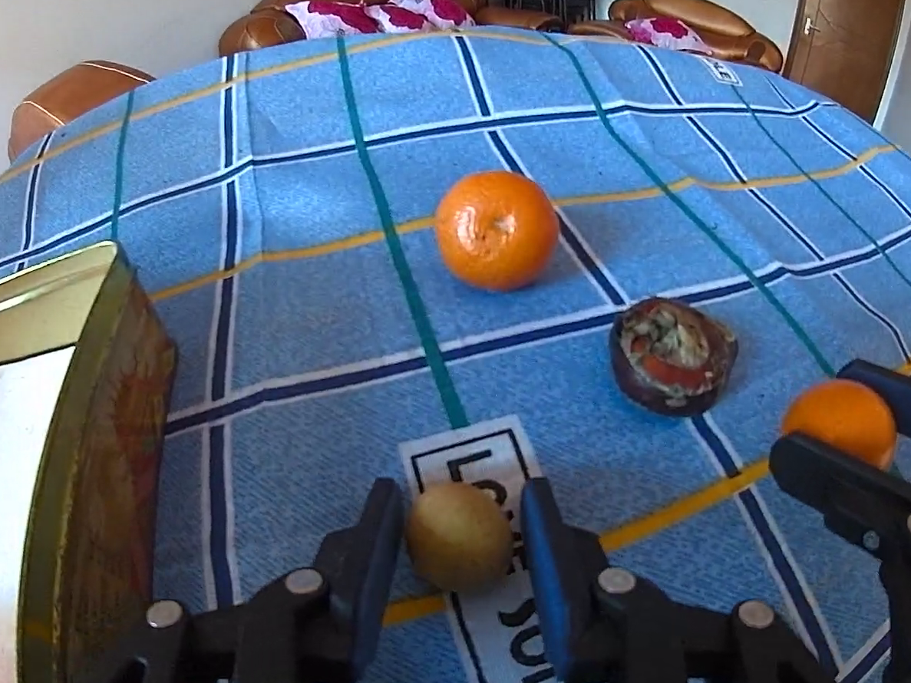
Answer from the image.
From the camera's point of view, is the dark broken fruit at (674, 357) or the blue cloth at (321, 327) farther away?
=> blue cloth
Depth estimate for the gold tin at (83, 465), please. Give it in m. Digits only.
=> 0.088
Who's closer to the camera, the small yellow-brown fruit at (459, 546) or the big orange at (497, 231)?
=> small yellow-brown fruit
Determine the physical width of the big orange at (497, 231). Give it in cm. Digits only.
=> 4.5
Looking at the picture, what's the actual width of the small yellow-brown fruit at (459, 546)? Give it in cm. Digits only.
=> 2.5
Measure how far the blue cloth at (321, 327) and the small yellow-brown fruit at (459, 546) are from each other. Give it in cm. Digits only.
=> 10.3
